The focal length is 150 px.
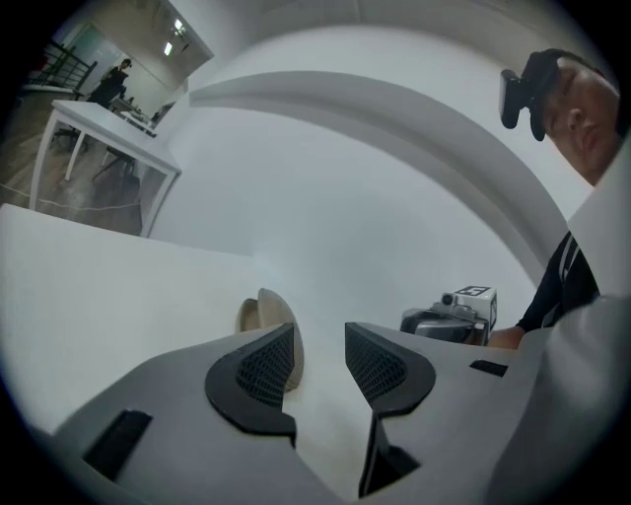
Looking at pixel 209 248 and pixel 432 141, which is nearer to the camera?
pixel 432 141

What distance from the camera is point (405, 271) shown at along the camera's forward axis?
14.91 inches

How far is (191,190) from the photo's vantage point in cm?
68.7

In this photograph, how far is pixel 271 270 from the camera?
1.569 ft

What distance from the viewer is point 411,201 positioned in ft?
1.300

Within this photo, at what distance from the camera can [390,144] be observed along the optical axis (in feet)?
1.417

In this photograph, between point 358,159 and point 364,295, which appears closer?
point 364,295

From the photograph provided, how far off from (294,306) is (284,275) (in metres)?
0.101

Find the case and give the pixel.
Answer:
(258, 315)

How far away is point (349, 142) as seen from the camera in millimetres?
472

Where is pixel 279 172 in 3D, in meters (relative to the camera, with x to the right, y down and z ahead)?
(-0.152, -0.305, 0.527)

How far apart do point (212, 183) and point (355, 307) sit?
0.855 m

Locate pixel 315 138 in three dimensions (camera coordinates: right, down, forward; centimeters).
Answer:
(-1.2, -44.6, 51.0)

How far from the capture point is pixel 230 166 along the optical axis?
617 millimetres

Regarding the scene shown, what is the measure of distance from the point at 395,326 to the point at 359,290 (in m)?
0.150

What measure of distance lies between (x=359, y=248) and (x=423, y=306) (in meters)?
0.249

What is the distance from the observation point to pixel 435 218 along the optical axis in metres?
0.372

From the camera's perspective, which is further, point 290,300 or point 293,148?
point 293,148
